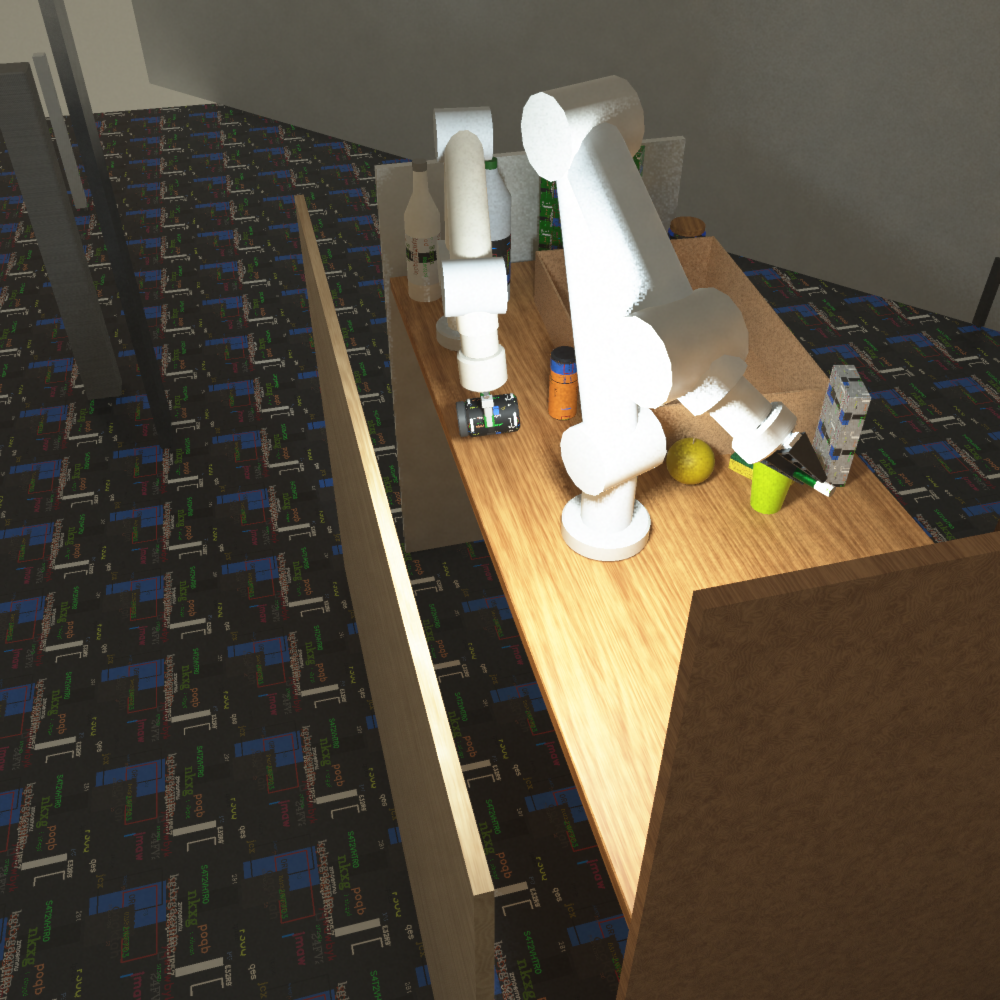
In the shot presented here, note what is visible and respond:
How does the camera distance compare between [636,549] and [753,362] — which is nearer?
[636,549]

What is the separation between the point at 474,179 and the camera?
163.5 centimetres

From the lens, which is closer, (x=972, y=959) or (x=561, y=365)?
(x=972, y=959)

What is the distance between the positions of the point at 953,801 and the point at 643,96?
3.695 m

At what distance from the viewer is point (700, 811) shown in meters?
0.919

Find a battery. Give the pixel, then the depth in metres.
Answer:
(814, 483), 1.154 metres

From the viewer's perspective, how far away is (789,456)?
3.704 feet

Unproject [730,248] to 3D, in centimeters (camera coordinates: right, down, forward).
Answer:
(100.3, -109.4, 428.4)

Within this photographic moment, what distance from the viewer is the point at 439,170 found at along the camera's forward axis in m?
2.147

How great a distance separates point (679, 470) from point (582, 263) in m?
0.470

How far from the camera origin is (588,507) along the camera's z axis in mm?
1534

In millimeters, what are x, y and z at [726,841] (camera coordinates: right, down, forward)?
(223, 337, 972)

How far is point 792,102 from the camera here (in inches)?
149.45

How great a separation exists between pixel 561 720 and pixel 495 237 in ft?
3.679

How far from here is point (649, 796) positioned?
48.41 inches

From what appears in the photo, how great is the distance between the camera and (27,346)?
145.10 inches

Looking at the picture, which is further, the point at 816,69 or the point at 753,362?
the point at 816,69

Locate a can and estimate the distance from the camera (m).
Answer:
(563, 384), 1.778 m

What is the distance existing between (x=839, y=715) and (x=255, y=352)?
3.128m
